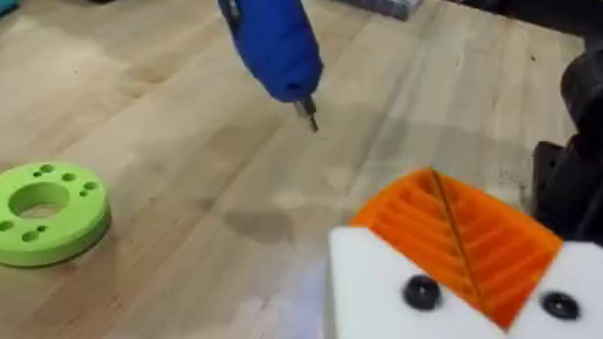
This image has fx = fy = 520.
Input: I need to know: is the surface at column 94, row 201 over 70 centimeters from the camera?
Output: no
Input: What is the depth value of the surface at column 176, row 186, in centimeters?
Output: 42.4
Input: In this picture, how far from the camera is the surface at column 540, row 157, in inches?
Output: 20.6
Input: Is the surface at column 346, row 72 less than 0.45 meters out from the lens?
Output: no
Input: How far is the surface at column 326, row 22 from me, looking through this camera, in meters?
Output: 0.737
